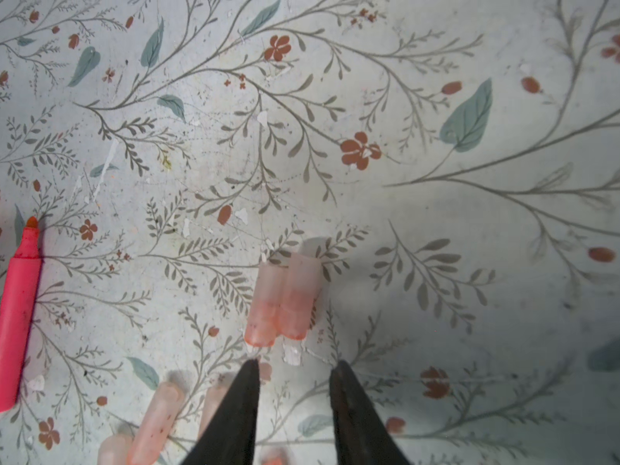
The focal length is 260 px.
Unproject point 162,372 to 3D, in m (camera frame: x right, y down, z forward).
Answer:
(-0.084, 0.075, 0.145)

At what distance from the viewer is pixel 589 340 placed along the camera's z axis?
4.21 inches

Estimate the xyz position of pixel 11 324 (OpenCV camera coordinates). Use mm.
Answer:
(-194, 56, 159)

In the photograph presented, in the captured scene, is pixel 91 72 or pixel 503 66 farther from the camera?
pixel 91 72

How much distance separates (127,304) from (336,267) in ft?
0.42

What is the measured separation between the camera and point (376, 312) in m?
0.12

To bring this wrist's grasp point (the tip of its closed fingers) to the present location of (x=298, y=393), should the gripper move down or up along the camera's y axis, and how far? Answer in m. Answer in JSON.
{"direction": "down", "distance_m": 0.025}

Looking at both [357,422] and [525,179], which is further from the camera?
[525,179]

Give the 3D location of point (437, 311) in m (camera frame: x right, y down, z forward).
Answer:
(0.056, 0.032, 0.118)

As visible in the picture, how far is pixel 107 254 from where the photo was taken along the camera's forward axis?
0.16 m

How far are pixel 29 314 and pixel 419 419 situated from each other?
24.3cm

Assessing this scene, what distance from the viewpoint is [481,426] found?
11.2 cm

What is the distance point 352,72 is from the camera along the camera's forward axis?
0.444 feet

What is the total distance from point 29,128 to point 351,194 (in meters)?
0.25

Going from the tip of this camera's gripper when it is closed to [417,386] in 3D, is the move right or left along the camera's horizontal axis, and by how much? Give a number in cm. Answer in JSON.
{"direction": "right", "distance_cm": 5.3}

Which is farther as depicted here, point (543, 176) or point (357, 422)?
point (543, 176)

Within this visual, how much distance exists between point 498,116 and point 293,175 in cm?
9.7

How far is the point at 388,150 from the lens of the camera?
0.13 metres

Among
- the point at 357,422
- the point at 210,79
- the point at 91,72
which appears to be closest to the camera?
the point at 357,422

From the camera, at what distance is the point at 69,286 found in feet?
0.54

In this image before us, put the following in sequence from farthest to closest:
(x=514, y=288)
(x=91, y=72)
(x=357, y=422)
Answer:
(x=91, y=72)
(x=514, y=288)
(x=357, y=422)

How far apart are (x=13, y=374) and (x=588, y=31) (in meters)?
0.36

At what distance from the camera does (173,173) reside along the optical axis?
0.15 m

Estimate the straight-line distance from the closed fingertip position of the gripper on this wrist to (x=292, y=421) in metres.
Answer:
0.05

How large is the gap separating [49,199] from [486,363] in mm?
276

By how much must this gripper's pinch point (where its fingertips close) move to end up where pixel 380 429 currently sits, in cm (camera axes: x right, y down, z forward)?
(2.3, -0.5, -3.1)

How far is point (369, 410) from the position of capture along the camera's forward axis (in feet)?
0.23
